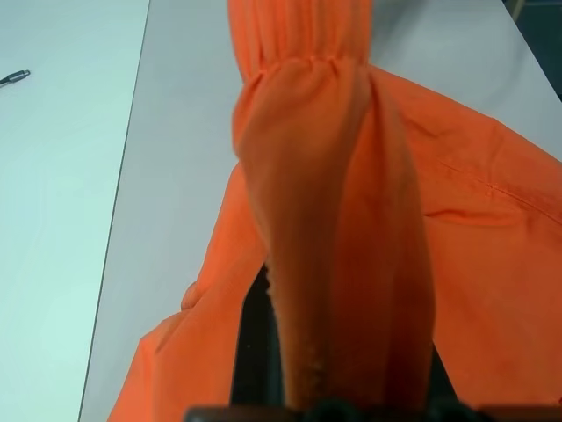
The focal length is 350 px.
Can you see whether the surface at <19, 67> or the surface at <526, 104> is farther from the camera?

the surface at <19, 67>

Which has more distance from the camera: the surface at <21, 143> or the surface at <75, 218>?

the surface at <21, 143>

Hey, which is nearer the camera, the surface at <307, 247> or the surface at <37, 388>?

the surface at <307, 247>

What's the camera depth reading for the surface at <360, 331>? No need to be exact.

3 in

